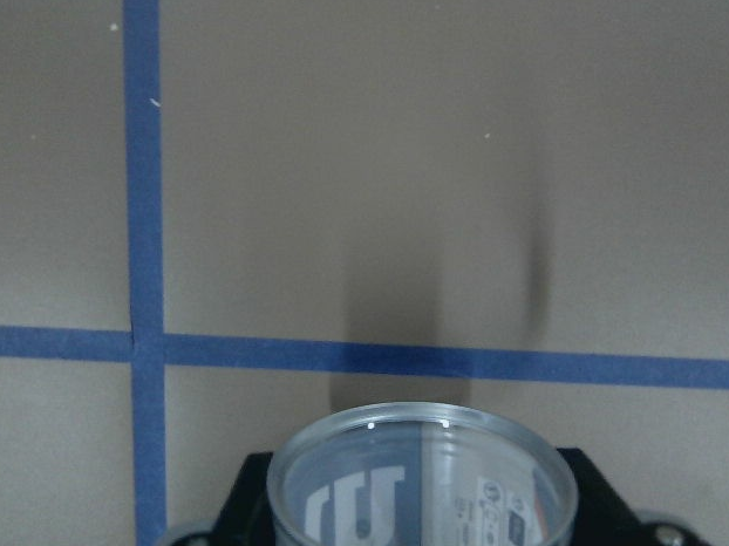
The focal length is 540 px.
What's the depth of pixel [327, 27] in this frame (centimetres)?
15.6 centimeters
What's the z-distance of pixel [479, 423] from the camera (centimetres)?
15.3 centimeters
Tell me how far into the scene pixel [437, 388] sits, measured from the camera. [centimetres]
17.4 centimeters
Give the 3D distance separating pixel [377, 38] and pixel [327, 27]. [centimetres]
1.5 centimeters
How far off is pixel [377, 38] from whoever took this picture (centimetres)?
15.7 centimeters
